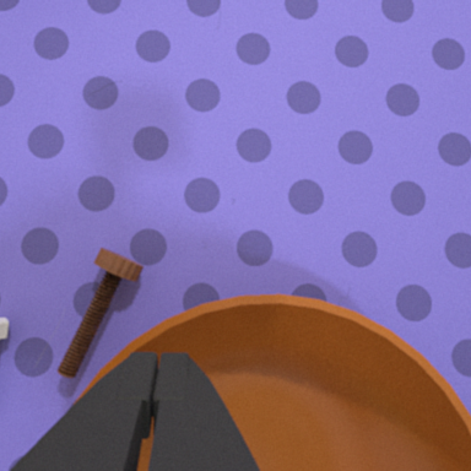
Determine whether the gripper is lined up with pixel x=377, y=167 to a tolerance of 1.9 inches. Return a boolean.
false
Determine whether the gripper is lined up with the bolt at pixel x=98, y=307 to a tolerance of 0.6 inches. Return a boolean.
false
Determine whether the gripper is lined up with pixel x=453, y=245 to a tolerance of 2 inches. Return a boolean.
false
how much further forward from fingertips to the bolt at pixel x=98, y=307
1.3 inches.
